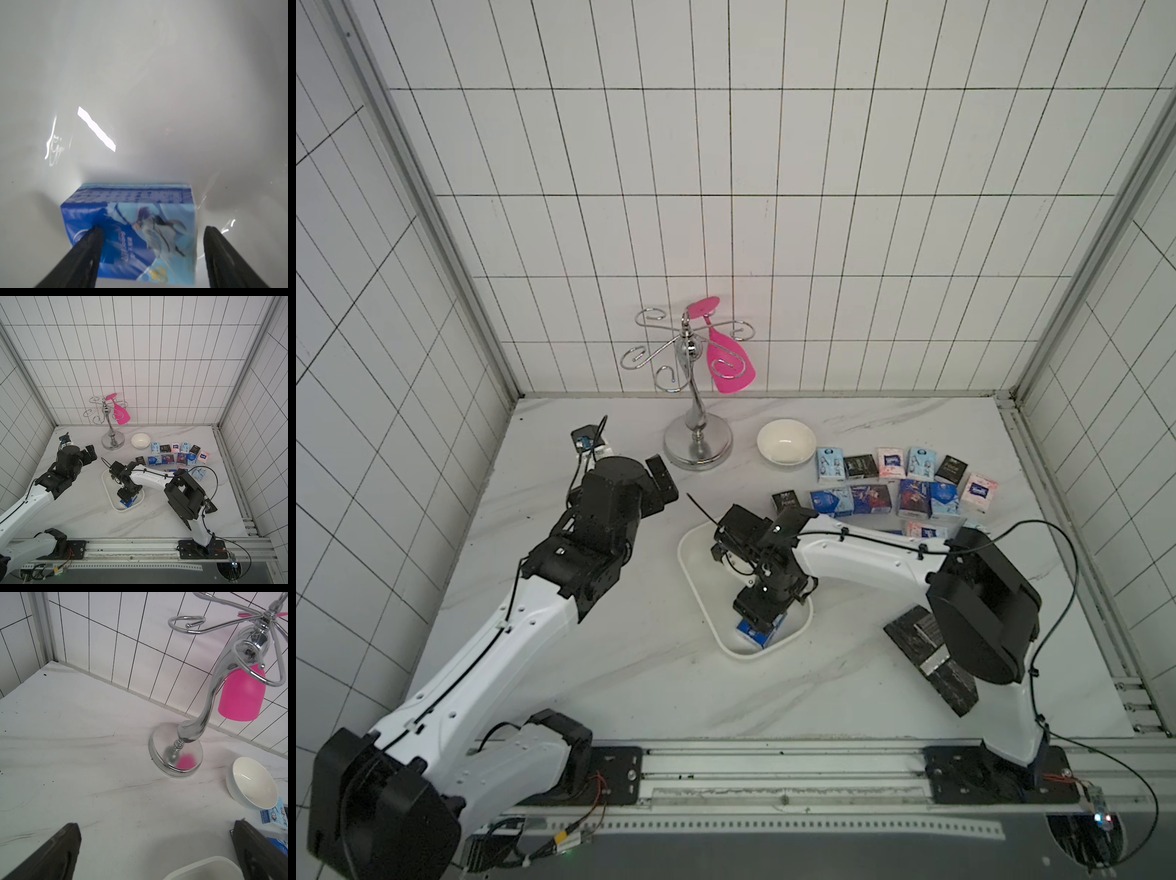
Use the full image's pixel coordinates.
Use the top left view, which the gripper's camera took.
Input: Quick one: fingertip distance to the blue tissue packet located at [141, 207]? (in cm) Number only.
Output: 2.1
